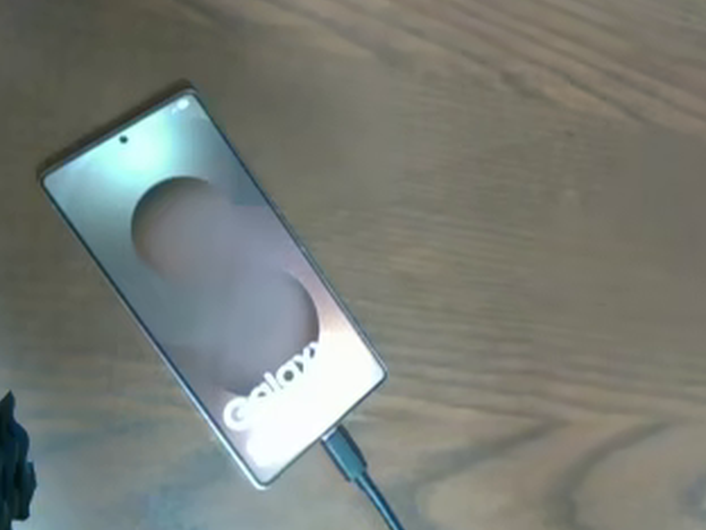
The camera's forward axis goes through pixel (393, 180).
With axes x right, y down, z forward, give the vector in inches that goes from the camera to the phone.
(-4.1, 0.3, 12.6)
